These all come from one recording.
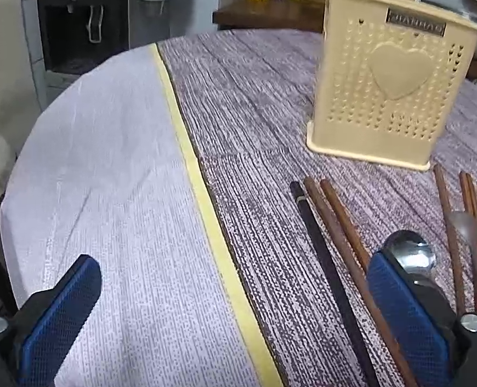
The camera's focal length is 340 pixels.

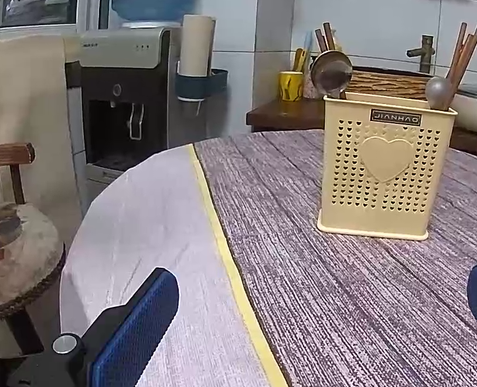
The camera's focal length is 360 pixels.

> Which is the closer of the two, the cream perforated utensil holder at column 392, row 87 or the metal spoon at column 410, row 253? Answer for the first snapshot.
metal spoon
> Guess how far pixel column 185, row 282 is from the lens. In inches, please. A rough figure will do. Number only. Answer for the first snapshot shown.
8
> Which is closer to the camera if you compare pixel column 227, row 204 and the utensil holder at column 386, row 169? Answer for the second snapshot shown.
utensil holder at column 386, row 169
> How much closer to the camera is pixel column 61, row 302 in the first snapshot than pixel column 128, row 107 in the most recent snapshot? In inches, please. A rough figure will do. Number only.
36
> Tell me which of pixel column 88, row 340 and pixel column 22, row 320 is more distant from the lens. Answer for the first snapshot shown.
pixel column 88, row 340
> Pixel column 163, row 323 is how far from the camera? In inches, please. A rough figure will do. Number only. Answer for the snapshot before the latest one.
7
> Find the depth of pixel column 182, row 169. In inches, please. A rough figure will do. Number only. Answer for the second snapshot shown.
23
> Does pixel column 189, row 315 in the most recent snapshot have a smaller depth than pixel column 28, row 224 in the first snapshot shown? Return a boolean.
false
